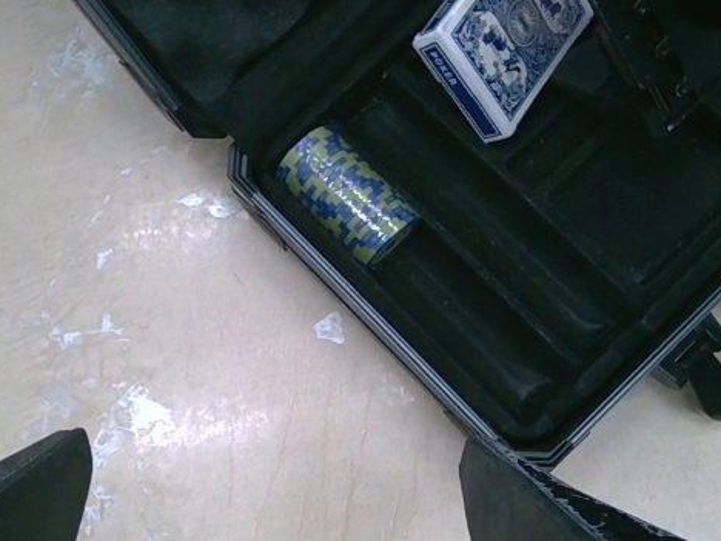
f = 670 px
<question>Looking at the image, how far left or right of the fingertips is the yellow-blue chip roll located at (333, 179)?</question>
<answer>right by 20 mm</answer>
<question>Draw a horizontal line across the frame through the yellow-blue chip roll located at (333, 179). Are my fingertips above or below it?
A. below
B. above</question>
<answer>A. below</answer>
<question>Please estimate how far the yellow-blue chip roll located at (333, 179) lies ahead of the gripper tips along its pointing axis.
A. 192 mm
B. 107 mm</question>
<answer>A. 192 mm</answer>
